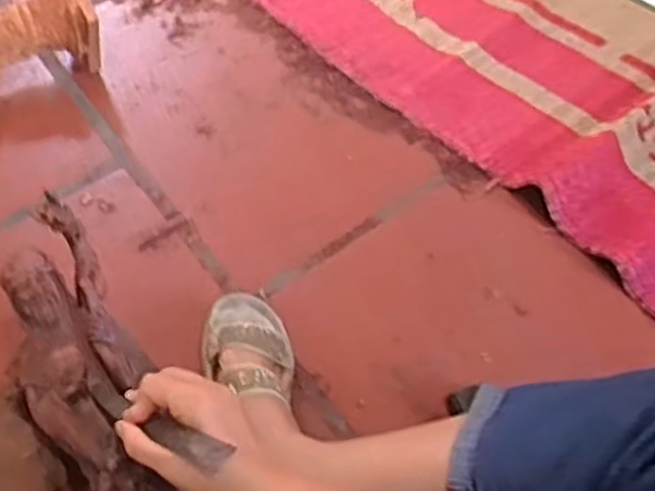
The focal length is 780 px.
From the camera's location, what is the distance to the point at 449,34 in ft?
3.529

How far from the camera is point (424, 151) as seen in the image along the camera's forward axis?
0.973m

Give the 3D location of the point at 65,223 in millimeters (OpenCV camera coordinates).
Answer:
(-224, -19, 638)

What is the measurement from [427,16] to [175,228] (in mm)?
475

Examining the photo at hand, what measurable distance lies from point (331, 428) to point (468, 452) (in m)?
0.207

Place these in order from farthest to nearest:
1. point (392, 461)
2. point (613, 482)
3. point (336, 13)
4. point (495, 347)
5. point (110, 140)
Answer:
1. point (336, 13)
2. point (110, 140)
3. point (495, 347)
4. point (392, 461)
5. point (613, 482)

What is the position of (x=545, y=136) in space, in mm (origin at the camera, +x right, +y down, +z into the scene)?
(256, -134, 993)

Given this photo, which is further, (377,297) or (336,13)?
(336,13)

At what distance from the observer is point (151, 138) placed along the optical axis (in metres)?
0.956

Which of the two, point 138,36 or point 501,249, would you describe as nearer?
point 501,249

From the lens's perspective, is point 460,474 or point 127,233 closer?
point 460,474

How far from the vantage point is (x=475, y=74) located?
1048 millimetres

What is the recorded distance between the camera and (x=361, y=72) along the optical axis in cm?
102.4

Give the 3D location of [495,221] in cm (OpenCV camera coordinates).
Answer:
(18.4, -2.9, 92.7)

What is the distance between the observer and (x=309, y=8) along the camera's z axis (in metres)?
1.068

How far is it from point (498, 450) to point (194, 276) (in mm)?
377

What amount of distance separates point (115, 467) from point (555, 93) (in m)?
0.729

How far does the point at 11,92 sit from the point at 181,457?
2.076ft

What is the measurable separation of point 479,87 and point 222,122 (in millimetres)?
336

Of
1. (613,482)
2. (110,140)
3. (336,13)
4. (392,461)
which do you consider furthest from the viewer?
(336,13)

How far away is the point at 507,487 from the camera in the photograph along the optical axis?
1.946ft

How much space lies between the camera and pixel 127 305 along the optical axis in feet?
2.681

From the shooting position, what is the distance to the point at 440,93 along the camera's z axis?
3.354 feet
